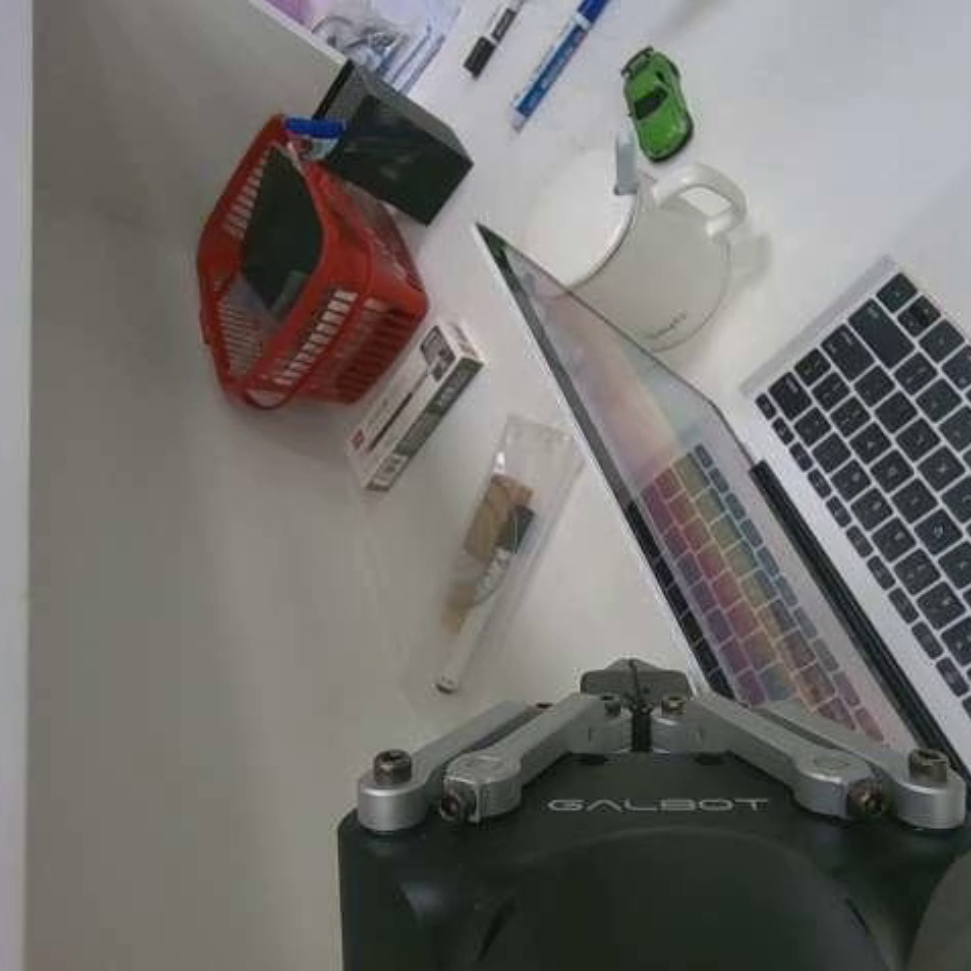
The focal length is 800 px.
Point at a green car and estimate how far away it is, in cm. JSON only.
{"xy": [654, 96], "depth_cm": 54.1}
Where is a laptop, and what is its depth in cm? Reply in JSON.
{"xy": [947, 530], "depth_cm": 36.4}
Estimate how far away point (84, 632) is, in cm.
45.8
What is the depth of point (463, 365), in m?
0.623
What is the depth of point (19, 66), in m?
0.357
